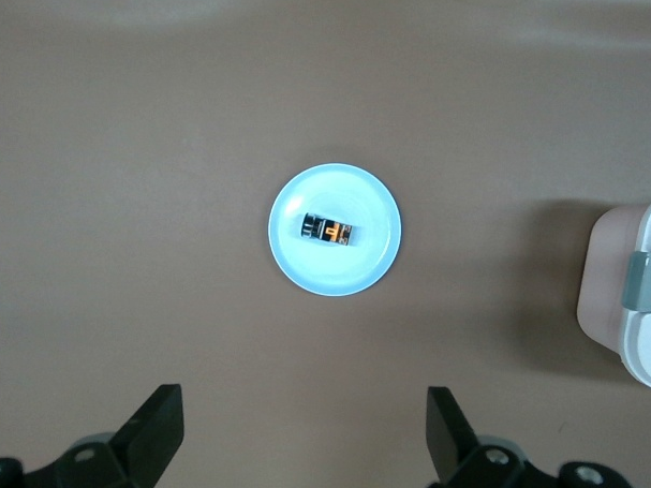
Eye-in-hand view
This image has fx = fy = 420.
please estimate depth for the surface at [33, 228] 0.612 meters
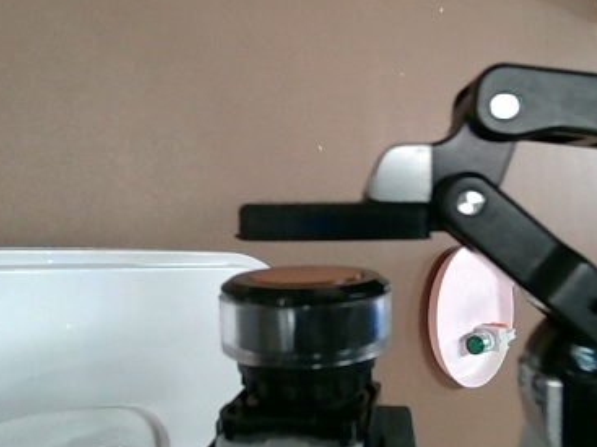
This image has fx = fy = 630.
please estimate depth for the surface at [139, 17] 0.494 meters
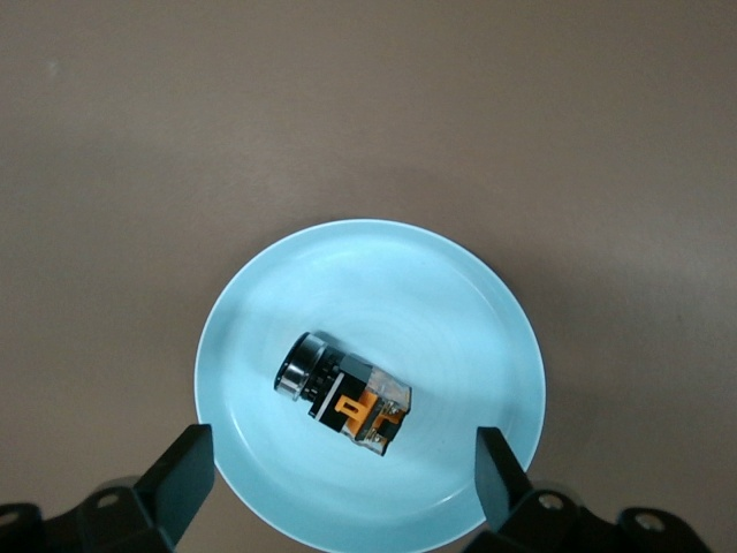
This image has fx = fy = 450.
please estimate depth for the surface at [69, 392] 0.270 meters
